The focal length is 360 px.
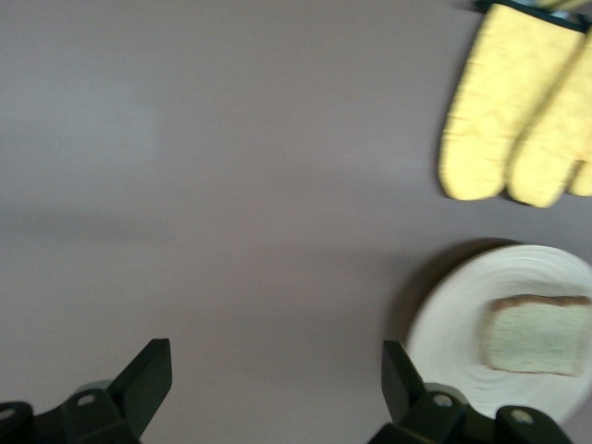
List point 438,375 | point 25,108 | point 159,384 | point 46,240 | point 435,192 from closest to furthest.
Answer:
point 159,384 → point 25,108 → point 46,240 → point 435,192 → point 438,375

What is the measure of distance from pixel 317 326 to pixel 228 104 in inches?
11.63

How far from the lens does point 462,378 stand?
507mm

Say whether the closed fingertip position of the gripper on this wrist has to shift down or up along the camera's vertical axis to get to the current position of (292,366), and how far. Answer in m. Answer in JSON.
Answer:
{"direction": "down", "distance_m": 0.126}

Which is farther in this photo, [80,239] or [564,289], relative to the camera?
[564,289]

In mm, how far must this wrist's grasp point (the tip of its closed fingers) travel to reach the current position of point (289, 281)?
289

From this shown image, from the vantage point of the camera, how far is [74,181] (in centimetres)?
39.0

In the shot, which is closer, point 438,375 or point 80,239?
point 80,239

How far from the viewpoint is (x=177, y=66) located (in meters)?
0.386

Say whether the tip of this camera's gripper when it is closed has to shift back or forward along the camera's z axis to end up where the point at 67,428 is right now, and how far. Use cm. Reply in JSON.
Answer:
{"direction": "back", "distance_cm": 7.1}

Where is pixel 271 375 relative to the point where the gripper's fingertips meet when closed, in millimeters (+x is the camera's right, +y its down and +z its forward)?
(-26, 136, 310)

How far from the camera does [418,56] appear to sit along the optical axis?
1.395 ft

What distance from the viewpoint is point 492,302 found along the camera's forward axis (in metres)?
0.489

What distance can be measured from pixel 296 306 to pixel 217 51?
12.39 inches

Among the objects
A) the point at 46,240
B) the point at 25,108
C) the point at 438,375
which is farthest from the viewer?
the point at 438,375

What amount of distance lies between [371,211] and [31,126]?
39.0 centimetres

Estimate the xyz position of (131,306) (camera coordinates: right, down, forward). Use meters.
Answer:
(-0.199, 0.096, 0.426)

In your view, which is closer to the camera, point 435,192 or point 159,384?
point 159,384

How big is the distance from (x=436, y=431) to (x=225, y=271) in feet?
1.207

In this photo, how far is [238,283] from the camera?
442 millimetres

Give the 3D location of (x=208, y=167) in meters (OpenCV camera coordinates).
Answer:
(-0.103, -0.067, 0.410)

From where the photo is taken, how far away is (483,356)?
1.719 ft

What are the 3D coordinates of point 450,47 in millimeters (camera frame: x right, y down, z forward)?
(183, -215, 429)

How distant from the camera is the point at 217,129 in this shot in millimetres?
404

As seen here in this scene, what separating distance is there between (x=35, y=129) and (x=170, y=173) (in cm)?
14.2

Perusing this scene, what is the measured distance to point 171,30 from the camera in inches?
14.89

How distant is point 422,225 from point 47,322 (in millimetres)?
471
